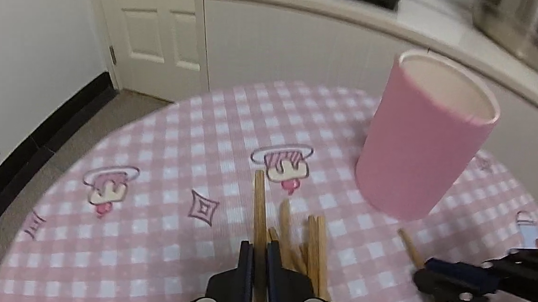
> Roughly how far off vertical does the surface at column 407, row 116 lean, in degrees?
1
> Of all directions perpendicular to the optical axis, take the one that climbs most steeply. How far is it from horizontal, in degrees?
44
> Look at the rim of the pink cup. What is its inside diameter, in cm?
7.8
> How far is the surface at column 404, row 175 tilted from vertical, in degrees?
2
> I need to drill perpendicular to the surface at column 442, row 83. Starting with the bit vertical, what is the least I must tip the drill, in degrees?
69
